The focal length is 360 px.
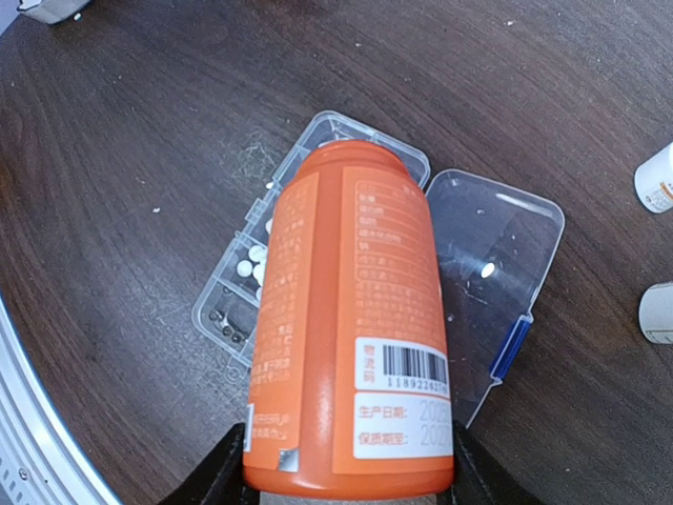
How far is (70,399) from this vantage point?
0.171 metres

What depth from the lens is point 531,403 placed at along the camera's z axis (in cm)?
15.1

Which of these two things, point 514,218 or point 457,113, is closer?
point 514,218

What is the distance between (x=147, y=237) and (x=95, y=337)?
0.237 ft

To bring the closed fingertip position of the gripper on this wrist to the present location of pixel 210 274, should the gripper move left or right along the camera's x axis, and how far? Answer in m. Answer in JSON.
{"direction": "left", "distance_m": 0.071}

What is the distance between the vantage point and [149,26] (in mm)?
232

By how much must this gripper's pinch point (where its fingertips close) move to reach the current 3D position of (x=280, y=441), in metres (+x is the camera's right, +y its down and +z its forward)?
(-0.014, -0.017, -0.029)

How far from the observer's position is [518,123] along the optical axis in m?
0.182

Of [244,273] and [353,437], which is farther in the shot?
[244,273]

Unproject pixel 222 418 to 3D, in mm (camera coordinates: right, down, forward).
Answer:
(-61, 87, 163)

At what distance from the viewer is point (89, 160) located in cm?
20.6

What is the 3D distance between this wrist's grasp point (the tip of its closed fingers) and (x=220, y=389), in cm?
9.9

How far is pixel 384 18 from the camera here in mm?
207

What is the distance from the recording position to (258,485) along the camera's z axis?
0.063 metres

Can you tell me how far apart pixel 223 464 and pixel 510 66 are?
0.248 metres

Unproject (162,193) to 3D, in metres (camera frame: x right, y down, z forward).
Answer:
(-0.107, -0.034, 0.193)

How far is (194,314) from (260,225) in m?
0.055

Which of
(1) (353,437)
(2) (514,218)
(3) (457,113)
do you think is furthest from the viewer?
(3) (457,113)

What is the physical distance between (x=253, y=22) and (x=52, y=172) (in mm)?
192

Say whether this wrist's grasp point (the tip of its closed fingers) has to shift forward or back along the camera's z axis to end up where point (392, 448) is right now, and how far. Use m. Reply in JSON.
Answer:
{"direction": "back", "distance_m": 0.032}

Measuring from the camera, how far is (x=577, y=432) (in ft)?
0.471

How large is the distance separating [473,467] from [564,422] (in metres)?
0.125

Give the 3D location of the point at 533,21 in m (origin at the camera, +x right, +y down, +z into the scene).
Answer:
(0.141, -0.168, 0.199)

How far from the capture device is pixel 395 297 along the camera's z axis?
7.8 centimetres

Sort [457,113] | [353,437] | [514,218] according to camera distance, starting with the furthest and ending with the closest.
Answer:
[457,113] > [514,218] > [353,437]

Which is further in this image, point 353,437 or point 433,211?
point 433,211

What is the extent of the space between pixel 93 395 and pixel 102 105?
20.8cm
